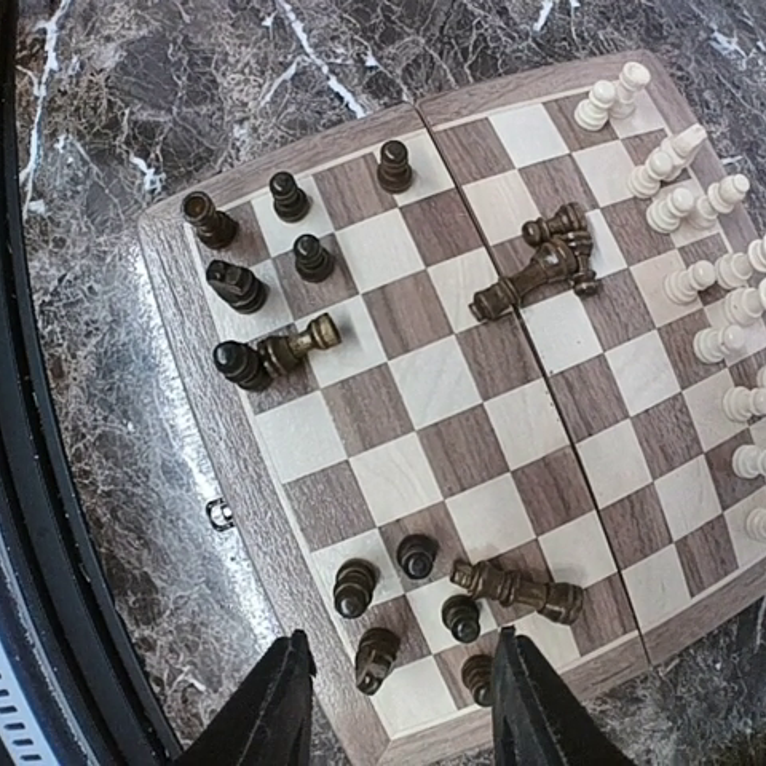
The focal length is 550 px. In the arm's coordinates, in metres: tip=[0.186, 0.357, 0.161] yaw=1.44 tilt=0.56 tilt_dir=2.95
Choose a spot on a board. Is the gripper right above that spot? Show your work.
Board: pixel (554, 439)
Going straight down, the gripper lands at: (391, 549)
Gap right in the picture ~ 0.068 m
Gap up in the picture ~ 0.043 m
Picture right, in the arm's axes = (cos(yaw), sin(yaw)) = (cos(1.44), sin(1.44)) = (0.130, 0.991)
Picture up, in the arm's axes = (-sin(yaw), cos(yaw)) = (-0.991, 0.130)
Move = gap right * picture right + gap up * picture up = 0.068 * (0.130, 0.991) + 0.043 * (-0.991, 0.130) = (-0.034, 0.073) m
New position = tip + move = (0.186, 0.357) + (-0.034, 0.073) = (0.152, 0.430) m
Length of the move = sqrt((-0.034)**2 + 0.073**2) = 0.081 m
Lined up (within 0.02 m)? 0.081 >= 0.02, so no
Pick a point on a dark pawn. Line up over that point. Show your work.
Dark pawn: pixel (292, 203)
Going straight down, the gripper lands at: (391, 549)
Gap right in the picture ~ -0.042 m
Gap up in the picture ~ 0.142 m
Picture right, in the arm's axes = (cos(yaw), sin(yaw)) = (cos(1.44), sin(1.44)) = (0.130, 0.991)
Picture up, in the arm's axes = (-sin(yaw), cos(yaw)) = (-0.991, 0.130)
Move = gap right * picture right + gap up * picture up = -0.042 * (0.130, 0.991) + 0.142 * (-0.991, 0.130) = (-0.146, -0.023) m
New position = tip + move = (0.186, 0.357) + (-0.146, -0.023) = (0.040, 0.334) m
Length of the move = sqrt((-0.146)**2 + (-0.023)**2) = 0.148 m
Lined up to begin with (within 0.02 m)? 0.148 >= 0.02, so no
